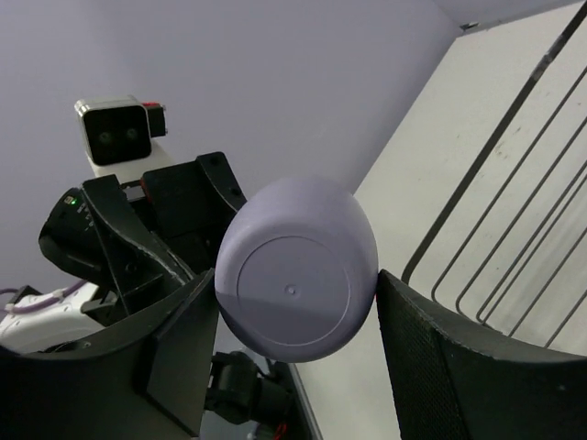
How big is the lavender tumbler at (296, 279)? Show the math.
Real size ≈ 6.6 cm
Endpoints: (296, 178), (296, 361)
Size in the image = 361 - 178 = 183 px
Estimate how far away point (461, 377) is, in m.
0.068
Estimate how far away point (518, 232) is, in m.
0.397
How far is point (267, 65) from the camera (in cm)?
69.7
